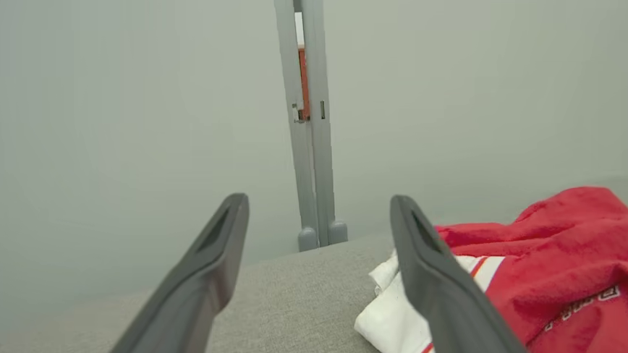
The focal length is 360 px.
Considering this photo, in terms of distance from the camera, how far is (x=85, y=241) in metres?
0.608

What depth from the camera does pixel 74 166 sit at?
565 mm

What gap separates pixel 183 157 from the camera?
61.4 centimetres

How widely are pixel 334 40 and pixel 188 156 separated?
0.329 meters

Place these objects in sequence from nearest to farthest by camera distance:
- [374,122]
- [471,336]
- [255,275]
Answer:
[471,336] < [255,275] < [374,122]

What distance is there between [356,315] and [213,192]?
41.1 centimetres

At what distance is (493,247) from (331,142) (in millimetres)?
468

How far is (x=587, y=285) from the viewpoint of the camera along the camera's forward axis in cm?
18.5

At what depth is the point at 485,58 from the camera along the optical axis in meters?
0.730

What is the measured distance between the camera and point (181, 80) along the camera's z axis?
575 millimetres

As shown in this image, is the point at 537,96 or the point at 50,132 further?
the point at 537,96

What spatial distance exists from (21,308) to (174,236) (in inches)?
12.11

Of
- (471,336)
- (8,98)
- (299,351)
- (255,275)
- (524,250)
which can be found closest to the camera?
(471,336)

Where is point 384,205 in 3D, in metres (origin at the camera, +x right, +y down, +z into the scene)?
(0.154, 0.063, 0.774)

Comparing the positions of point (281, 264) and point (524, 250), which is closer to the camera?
point (524, 250)

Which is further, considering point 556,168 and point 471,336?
point 556,168

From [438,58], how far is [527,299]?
600mm

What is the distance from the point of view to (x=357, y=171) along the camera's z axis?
72.8 centimetres

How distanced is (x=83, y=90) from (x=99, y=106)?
0.032 m

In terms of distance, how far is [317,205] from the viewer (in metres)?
0.729

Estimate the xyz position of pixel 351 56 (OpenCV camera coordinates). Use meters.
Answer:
(0.067, -0.217, 0.648)

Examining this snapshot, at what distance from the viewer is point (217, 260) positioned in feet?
0.267

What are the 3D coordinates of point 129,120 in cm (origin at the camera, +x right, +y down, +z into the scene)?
(-30.1, -9.2, 57.0)
